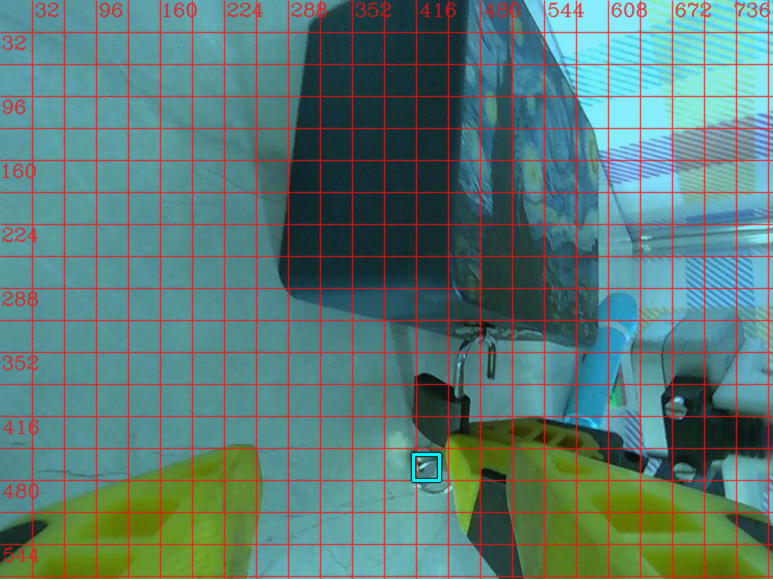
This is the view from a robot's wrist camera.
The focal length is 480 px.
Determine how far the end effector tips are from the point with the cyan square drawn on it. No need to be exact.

18cm

